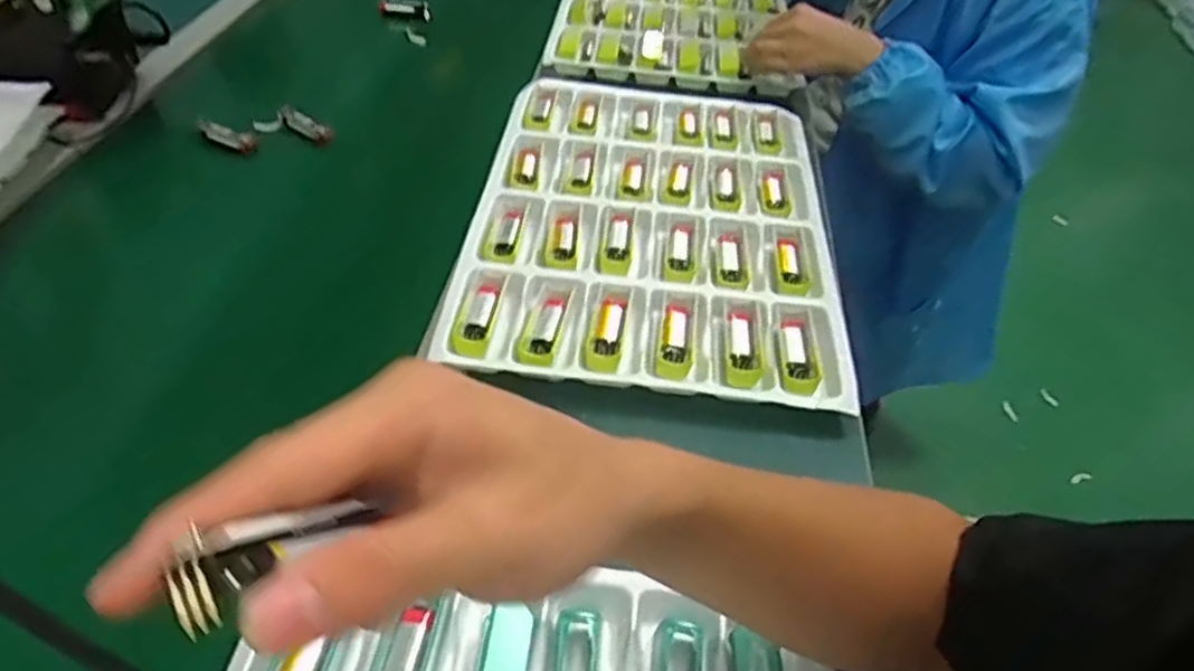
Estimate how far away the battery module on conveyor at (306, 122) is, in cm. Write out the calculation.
Edge pixels: (278, 111), (330, 140)
Actual span ≈ 6.3 cm
Span in the image = √((330 − 278)² + (140 − 111)²) = 60 px
Focal length ≈ 770 px
Distance = focal length × actual span ÷ span in the image = 770 × 6.3 ÷ 60 = 80.8 cm
